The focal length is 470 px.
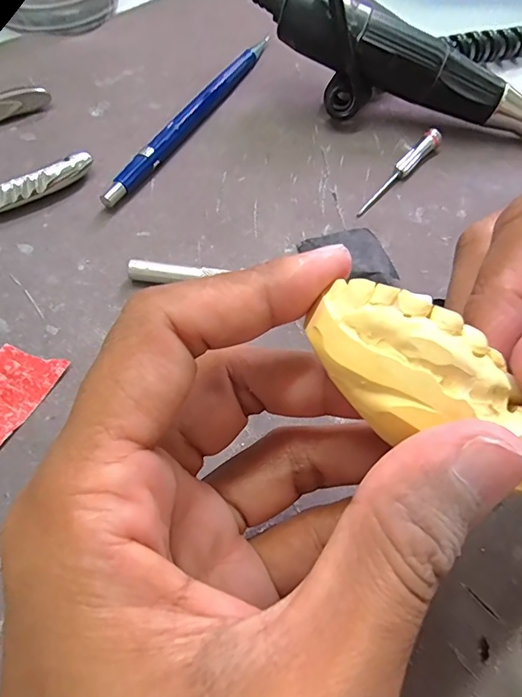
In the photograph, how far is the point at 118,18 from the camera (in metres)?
0.263

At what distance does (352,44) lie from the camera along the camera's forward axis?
202 mm

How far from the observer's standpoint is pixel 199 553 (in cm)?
10.6

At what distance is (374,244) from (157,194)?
9.6 centimetres

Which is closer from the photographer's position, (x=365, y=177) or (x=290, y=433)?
(x=290, y=433)

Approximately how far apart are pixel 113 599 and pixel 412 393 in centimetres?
6.1

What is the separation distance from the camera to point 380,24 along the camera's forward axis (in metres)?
0.201

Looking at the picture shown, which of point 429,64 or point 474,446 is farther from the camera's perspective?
point 429,64

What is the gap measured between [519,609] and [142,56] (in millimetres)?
289

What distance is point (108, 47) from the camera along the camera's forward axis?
0.246 meters

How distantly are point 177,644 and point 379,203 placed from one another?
18.6 cm

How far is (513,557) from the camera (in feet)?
0.471

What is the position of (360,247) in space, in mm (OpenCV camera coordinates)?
(41, -42, 191)

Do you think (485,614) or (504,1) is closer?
(485,614)

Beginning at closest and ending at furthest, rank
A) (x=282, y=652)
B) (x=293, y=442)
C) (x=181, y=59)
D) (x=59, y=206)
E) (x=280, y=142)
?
(x=282, y=652)
(x=293, y=442)
(x=59, y=206)
(x=280, y=142)
(x=181, y=59)

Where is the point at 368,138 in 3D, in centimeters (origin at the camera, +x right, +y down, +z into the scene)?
(5.2, -10.2, 22.6)

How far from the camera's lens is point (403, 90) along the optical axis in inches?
8.52

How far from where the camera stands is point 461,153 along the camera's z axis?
0.224 metres

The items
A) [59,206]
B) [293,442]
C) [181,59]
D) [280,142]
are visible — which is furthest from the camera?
[181,59]

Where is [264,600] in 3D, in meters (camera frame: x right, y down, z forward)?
(0.001, 0.060, 0.110)

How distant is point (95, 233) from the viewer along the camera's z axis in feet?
0.629

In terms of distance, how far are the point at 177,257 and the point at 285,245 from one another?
45 mm
